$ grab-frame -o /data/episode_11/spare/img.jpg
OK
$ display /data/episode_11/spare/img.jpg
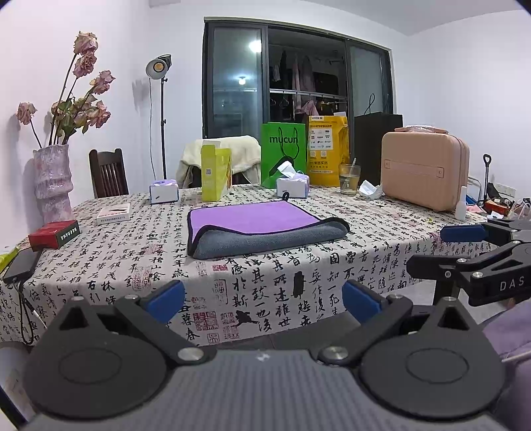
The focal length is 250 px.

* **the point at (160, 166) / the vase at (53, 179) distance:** 156.8 cm
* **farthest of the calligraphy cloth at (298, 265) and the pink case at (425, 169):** The pink case
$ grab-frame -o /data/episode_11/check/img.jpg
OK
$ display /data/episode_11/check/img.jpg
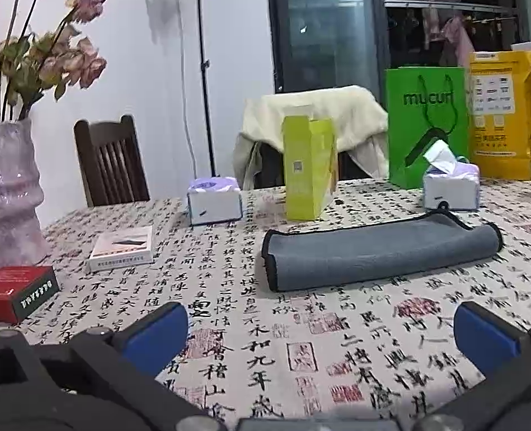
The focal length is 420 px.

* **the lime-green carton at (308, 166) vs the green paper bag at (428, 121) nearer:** The lime-green carton
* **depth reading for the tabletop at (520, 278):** 40.6 cm
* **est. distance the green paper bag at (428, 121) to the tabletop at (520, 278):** 53.5 cm
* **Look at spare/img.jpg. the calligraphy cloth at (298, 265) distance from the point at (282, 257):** 3.0 cm
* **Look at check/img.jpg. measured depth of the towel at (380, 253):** 47.4 cm
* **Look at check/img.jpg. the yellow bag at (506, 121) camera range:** 83.3 cm
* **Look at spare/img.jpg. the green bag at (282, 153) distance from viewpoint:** 98.3 cm
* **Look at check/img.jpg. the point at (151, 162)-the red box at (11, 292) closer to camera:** The red box at (11, 292)
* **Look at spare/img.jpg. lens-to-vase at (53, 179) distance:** 50.8 cm
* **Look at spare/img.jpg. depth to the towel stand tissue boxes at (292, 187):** 80.9 cm
